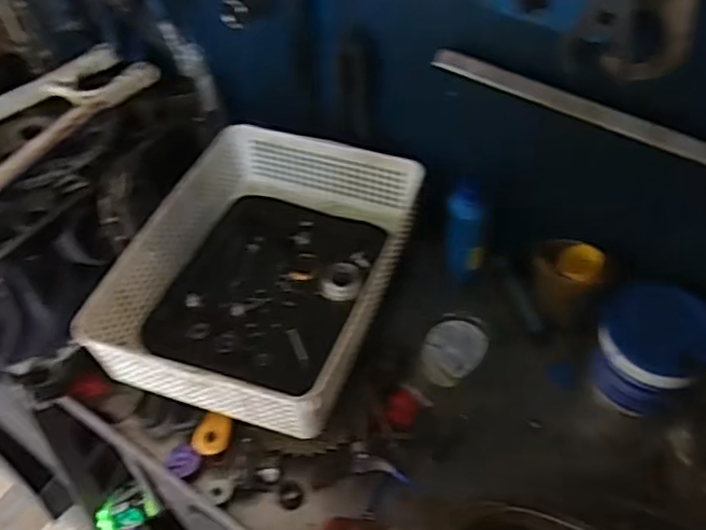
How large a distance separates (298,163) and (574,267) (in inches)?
13.94

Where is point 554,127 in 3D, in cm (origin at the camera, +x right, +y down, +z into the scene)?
(22.0, -15.0, 71.0)

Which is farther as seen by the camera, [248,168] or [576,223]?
[248,168]

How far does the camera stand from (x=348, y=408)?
656 mm

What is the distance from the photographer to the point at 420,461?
637 mm

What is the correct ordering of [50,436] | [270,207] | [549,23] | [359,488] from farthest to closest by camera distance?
[50,436], [270,207], [359,488], [549,23]

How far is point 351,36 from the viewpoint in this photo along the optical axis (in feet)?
2.260

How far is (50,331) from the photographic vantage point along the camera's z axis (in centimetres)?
68.1

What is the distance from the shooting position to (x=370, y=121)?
2.501 feet

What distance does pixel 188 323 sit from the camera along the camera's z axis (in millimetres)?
679

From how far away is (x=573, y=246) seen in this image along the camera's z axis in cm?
67.8

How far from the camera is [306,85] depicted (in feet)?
2.575

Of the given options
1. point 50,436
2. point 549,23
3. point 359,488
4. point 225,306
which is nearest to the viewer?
point 549,23

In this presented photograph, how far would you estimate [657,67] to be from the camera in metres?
0.529

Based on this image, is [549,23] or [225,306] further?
[225,306]

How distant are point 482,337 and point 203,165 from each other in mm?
363

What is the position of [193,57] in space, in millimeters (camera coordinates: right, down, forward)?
(-217, -282, 884)

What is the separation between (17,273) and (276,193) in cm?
31.4

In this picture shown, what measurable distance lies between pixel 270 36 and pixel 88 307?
0.374m

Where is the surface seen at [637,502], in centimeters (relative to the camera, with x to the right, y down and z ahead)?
(27.0, 22.5, 61.6)

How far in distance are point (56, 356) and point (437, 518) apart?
40.8cm

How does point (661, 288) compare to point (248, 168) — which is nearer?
point (661, 288)

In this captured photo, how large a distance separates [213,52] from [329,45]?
0.185 meters
